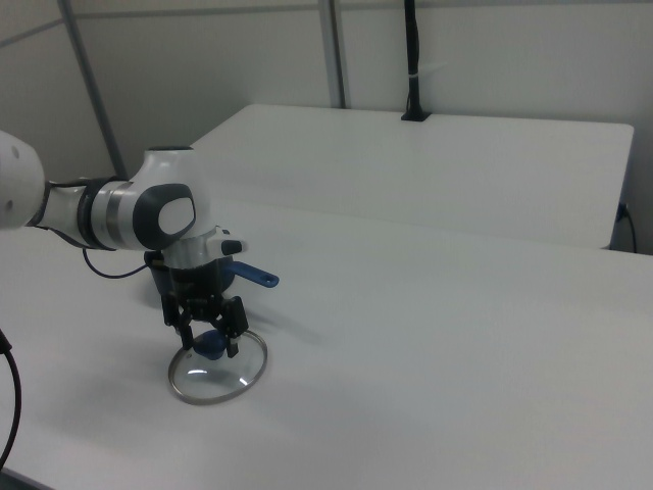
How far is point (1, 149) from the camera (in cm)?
61.3
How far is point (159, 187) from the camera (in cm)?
84.0
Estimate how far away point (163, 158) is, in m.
0.869
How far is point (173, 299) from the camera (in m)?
1.018
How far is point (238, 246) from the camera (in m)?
0.956
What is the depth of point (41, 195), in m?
0.661
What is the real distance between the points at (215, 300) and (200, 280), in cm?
4.5
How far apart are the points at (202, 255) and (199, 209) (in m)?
0.070
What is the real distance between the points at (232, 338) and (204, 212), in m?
0.208
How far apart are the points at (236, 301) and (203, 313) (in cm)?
5.7
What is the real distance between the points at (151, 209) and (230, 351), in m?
0.293
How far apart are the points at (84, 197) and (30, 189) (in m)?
0.211
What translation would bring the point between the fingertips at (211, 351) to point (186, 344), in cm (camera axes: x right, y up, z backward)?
-4.4, 1.1, -0.8
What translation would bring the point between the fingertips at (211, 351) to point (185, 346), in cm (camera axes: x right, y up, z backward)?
-4.6, 0.7, -0.8
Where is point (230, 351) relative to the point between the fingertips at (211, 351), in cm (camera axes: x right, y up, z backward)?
3.6, 0.6, 3.6
